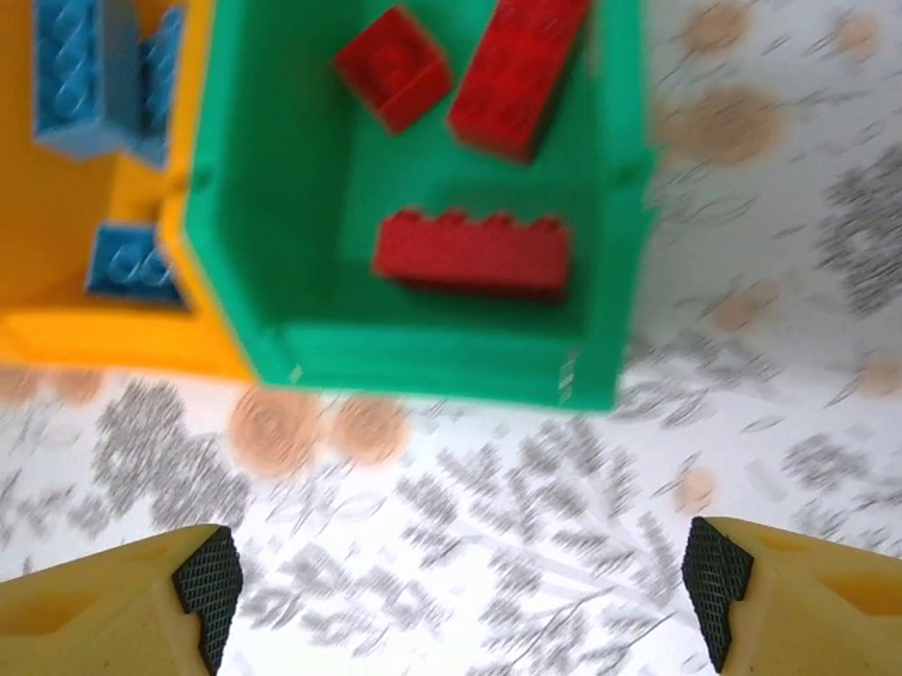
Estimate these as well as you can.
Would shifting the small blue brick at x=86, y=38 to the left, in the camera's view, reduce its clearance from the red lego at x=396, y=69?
No
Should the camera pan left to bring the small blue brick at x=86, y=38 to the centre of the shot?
Yes
